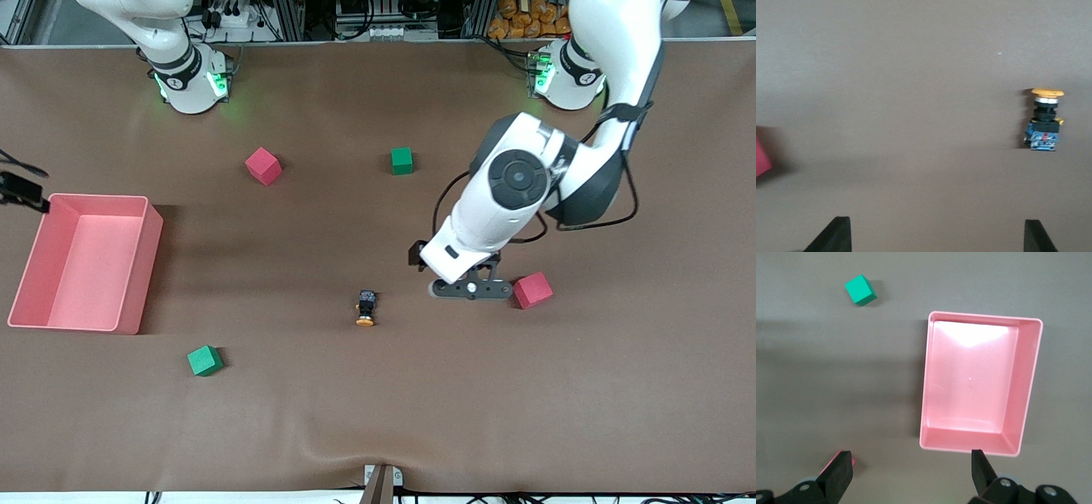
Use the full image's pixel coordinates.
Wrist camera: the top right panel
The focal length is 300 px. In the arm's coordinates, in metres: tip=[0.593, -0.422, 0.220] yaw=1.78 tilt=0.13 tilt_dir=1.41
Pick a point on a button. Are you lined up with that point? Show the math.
Button: pixel (1043, 119)
Going straight down, the gripper lands at: (928, 149)
Offset right in the picture ≈ 0.146 m
Offset up in the picture ≈ 0.037 m
Picture right, in the arm's axes = (cos(yaw), sin(yaw)) = (cos(1.78), sin(1.78)) = (-0.208, 0.978)
Picture up, in the arm's axes = (-sin(yaw), cos(yaw)) = (-0.978, -0.208)
Move = offset right · picture right + offset up · picture up = 0.146 · (-0.208, 0.978) + 0.037 · (-0.978, -0.208) = (-0.067, 0.135) m
Goal = tip + move = (0.593, -0.422) + (-0.067, 0.135) = (0.526, -0.287) m
Length of the move = √((-0.067)² + 0.135²) = 0.151 m
Lined up (within 0.02 m)? 0.151 ≥ 0.02, so no
